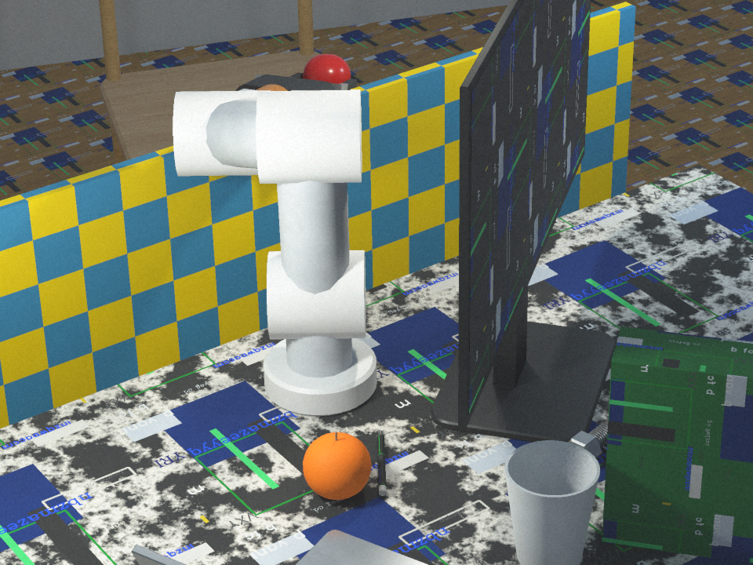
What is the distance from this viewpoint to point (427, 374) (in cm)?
222.9

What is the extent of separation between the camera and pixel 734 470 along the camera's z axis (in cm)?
188.8

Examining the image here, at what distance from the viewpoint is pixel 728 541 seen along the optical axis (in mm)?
1932

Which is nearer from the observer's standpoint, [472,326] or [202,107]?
[472,326]

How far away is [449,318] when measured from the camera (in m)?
2.329

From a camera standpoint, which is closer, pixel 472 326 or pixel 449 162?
pixel 472 326

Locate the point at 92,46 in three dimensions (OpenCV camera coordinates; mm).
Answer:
(-705, -586, 4979)

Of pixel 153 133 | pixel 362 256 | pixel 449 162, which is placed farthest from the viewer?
pixel 153 133

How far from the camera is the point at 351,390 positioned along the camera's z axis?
7.071ft

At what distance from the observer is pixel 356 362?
7.181ft

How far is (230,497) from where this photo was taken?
2044 millimetres

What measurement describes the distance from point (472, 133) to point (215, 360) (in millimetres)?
611

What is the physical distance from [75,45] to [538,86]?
3097 mm

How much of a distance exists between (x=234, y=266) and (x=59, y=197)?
0.914 feet

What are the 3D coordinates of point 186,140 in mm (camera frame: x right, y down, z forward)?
(-207, -154, 2176)

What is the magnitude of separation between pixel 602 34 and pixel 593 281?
419mm

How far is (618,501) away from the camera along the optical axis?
1.940 m

